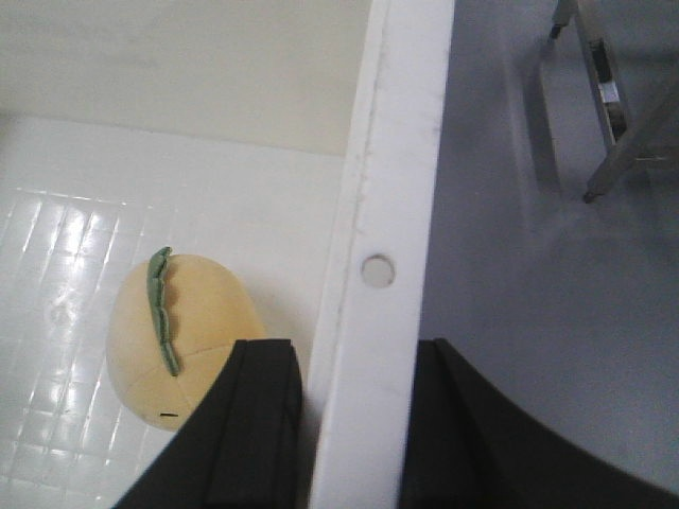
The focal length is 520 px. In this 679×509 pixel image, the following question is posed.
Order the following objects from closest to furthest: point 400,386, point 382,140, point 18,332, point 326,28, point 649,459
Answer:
point 400,386, point 382,140, point 326,28, point 18,332, point 649,459

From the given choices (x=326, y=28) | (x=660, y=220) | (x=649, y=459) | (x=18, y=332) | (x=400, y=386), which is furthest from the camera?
(x=660, y=220)

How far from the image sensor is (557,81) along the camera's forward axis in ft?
4.713

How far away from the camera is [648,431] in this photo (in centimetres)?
107.6

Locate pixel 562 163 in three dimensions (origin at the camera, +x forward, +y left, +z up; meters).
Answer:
(1.328, -0.560, 0.186)

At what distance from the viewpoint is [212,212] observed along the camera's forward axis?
337mm

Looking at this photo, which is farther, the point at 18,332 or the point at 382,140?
the point at 18,332

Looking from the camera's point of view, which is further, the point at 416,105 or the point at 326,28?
the point at 326,28

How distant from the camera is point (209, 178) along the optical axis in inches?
13.62

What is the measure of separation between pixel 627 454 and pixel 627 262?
0.420 m

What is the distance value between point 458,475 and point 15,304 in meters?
0.331

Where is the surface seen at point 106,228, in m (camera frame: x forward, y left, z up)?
(0.338, 0.150, 0.006)

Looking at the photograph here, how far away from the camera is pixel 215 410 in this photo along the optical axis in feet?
0.280

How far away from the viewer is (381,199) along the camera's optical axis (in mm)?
95

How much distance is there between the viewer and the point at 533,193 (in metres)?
1.300

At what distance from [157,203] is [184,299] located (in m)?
0.108

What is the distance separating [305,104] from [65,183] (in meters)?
0.176

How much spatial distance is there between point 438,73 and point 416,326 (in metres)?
0.055

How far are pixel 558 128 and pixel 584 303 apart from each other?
472mm

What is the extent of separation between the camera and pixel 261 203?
33.8 centimetres

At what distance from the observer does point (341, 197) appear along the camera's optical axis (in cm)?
10.0

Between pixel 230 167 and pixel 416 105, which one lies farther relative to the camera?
pixel 230 167

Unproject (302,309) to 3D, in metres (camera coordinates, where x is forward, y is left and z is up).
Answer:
(0.313, 0.022, -0.043)
